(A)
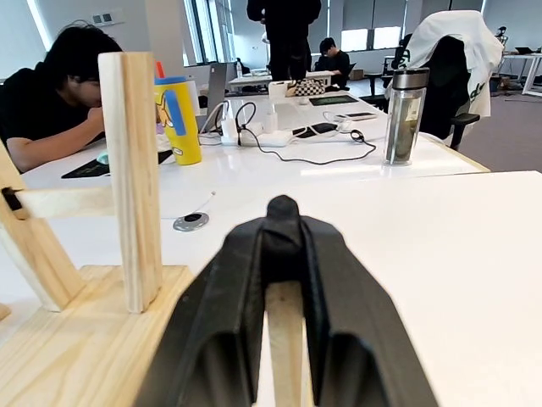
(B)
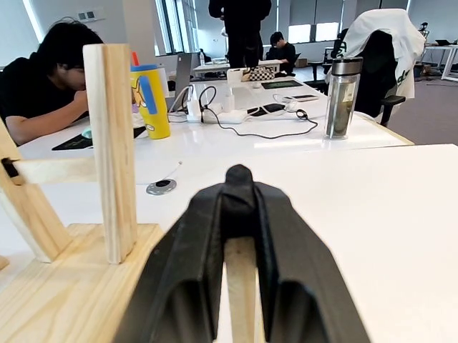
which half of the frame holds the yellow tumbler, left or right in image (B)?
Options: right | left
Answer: left
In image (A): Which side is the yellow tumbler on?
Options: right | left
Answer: left
